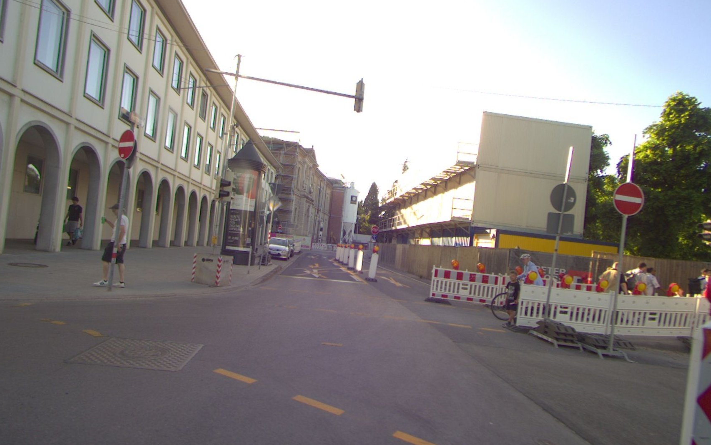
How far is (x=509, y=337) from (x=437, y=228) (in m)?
19.4

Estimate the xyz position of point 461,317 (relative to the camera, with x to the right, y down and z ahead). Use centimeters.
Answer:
(261, 227, 1016)

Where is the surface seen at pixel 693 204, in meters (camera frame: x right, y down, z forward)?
(16.04, -0.82, 19.98)

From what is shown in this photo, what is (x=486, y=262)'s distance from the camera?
55.2ft

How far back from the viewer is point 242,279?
40.9 ft

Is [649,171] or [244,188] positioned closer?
[244,188]

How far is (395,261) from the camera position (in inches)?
1378

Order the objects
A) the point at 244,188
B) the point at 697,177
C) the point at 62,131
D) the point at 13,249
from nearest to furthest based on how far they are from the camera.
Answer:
the point at 13,249, the point at 62,131, the point at 244,188, the point at 697,177

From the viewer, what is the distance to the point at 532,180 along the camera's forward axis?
2177 centimetres

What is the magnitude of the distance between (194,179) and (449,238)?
1706 centimetres

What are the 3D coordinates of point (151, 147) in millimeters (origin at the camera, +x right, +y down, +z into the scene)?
(-10075, -3569, 20288)

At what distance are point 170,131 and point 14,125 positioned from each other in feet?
41.8

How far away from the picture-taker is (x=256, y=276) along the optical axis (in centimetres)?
1350

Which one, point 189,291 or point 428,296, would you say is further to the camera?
point 428,296

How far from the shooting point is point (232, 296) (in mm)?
9425

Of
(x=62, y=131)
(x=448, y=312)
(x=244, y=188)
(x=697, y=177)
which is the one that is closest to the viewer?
(x=448, y=312)

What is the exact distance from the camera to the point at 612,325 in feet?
31.2

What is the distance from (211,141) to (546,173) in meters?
22.6

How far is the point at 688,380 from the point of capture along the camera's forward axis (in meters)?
6.63

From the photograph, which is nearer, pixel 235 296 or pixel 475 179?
pixel 235 296

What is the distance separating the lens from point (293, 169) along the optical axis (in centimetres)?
7763

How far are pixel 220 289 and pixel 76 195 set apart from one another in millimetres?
14505

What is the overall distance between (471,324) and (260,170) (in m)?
11.9
